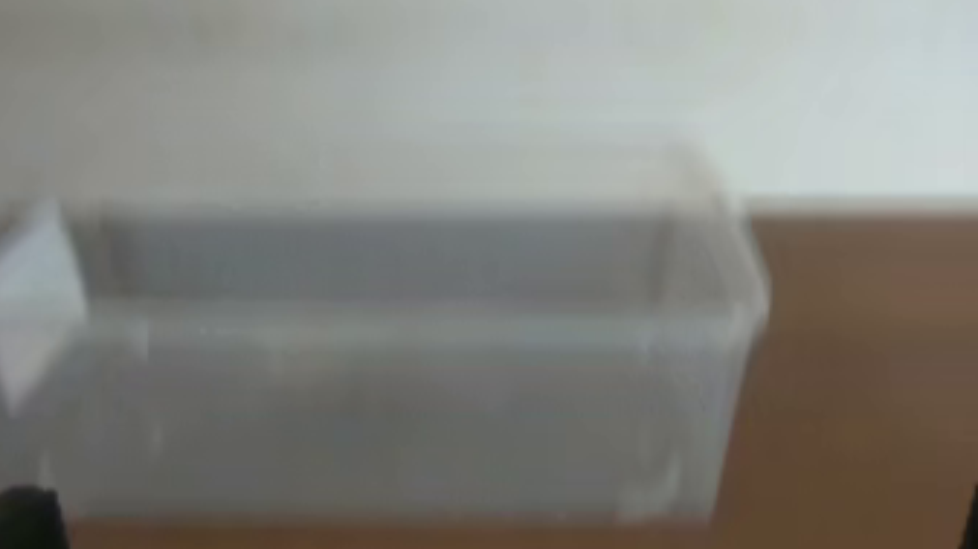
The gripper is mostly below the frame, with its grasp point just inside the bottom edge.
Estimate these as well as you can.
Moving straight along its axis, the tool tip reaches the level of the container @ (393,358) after 20.5 centimetres.
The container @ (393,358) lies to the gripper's left.
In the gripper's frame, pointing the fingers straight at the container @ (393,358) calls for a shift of 4.6 centimetres left and 12.6 centimetres down.
